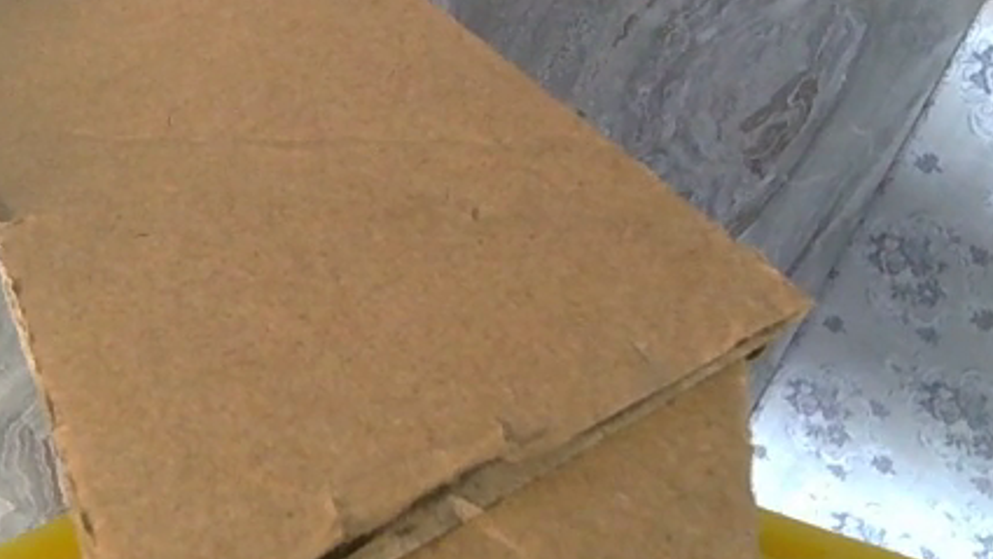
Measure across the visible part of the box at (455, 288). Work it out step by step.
Actual span ≈ 5.9 cm
Endpoints: (47, 404), (706, 218)
Span in the image = sqrt((706 - 47)^2 + (404 - 218)^2) = 685 px
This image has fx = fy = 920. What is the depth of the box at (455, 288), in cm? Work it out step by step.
Depth = focal length * actual span / span in the image = 920 * 5.9 / 685 = 7.9 cm
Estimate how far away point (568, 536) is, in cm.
6.5
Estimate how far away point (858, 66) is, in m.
0.41
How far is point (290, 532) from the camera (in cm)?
6.4
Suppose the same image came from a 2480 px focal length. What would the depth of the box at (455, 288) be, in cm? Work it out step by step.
Depth = focal length * actual span / span in the image = 2480 * 5.9 / 685 = 21.4 cm
